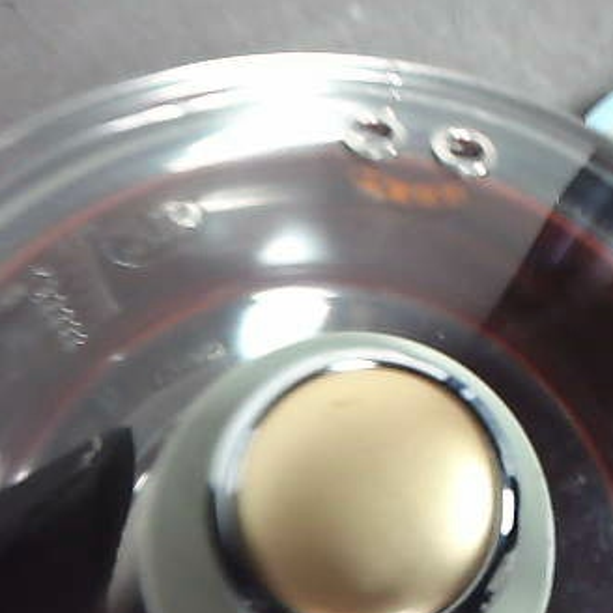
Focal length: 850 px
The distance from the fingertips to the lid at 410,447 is 3 mm.
